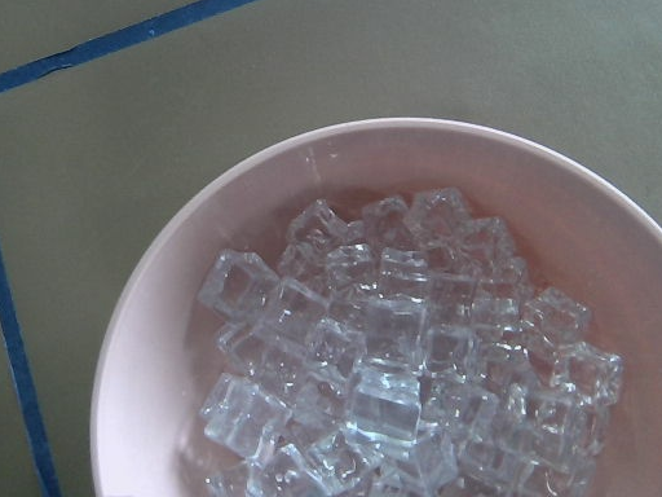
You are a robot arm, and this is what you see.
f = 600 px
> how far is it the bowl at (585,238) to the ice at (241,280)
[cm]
Approx. 13.0 centimeters
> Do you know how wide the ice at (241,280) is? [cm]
Approx. 2.6 centimeters
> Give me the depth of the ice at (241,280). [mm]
Approx. 250 millimeters
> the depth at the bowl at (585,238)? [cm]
Approx. 20.6 centimeters
